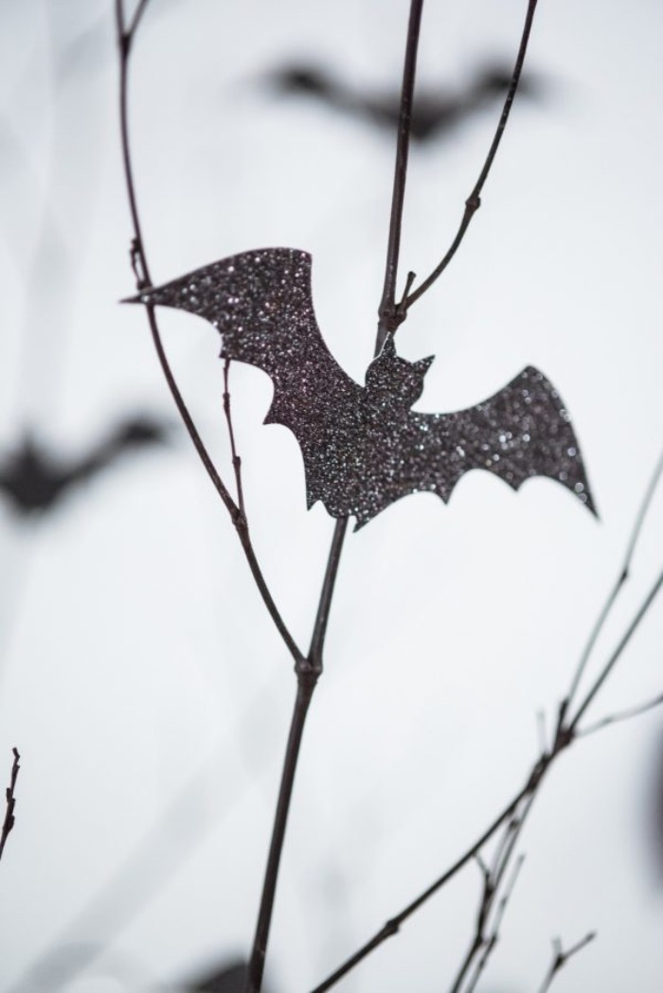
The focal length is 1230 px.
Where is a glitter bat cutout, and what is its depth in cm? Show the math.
Pixel: (379, 411)
Edge pixels: (148, 288), (594, 510)
Size in pixels = √((594 - 148)² + (510 - 288)²) = 498 px
Real size ≈ 9.6 cm
Depth = focal length · real size / size in pixels = 1230 · 9.6 / 498 = 23.7 cm
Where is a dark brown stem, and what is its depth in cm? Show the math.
Pixel: (343, 522)
Edge pixels: (253, 987), (420, 0)
Size in pixels = √((420 - 253)² + (987 - 0)²) = 1001 px
Real size ≈ 20.0 cm
Depth = focal length · real size / size in pixels = 1230 · 20.0 / 1001 = 24.6 cm
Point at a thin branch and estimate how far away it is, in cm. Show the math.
Pixel: (232, 438)
Edge pixels: (223, 363), (243, 518)
Size in pixels = √((243 - 223)² + (518 - 363)²) = 156 px
Real size ≈ 2.9 cm
Depth = focal length · real size / size in pixels = 1230 · 2.9 / 156 = 22.9 cm
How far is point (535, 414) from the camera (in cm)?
23.8
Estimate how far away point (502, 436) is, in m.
0.239
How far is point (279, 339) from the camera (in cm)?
23.5
